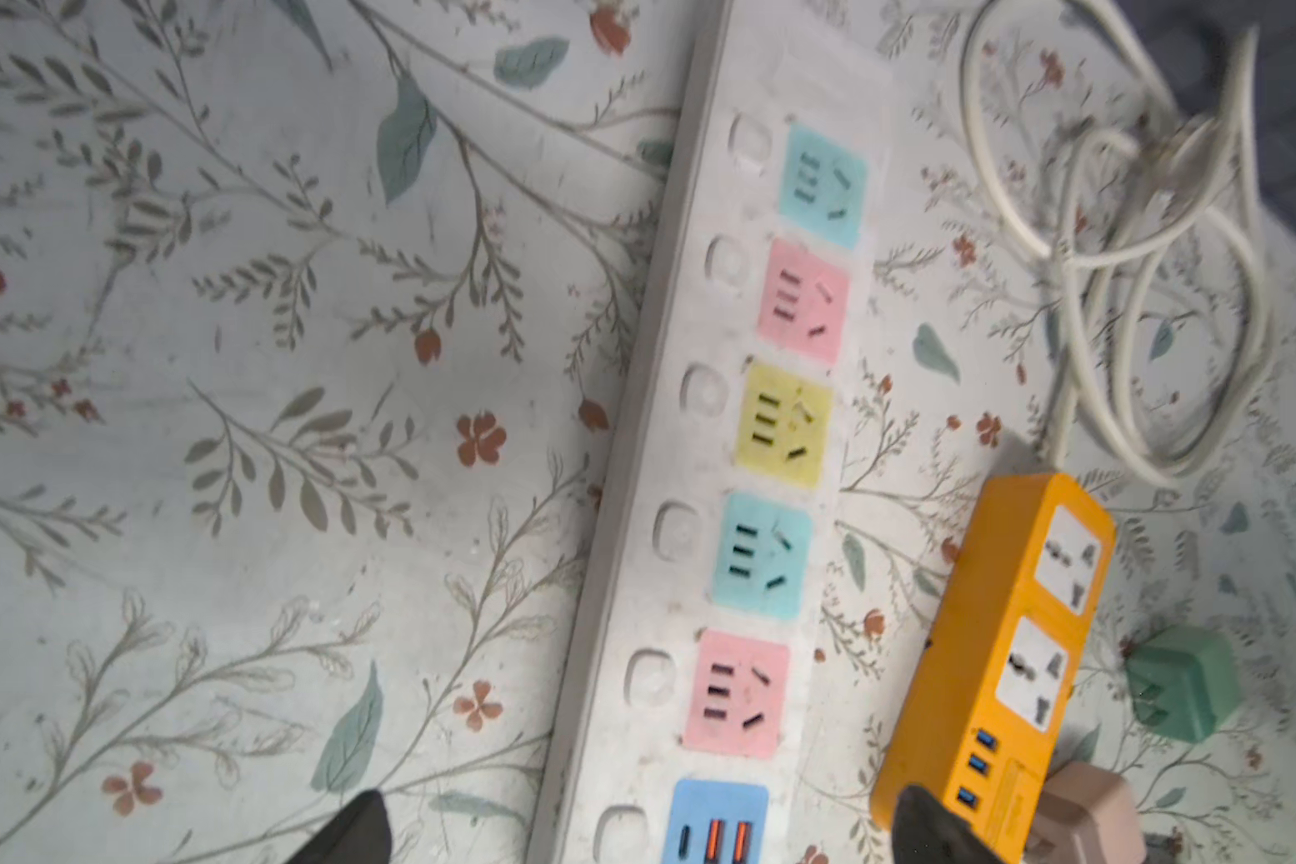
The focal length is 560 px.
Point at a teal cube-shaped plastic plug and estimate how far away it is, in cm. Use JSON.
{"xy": [1181, 668], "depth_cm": 27.7}
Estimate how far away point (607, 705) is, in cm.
16.4
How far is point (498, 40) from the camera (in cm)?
19.1
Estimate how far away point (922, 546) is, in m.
0.25
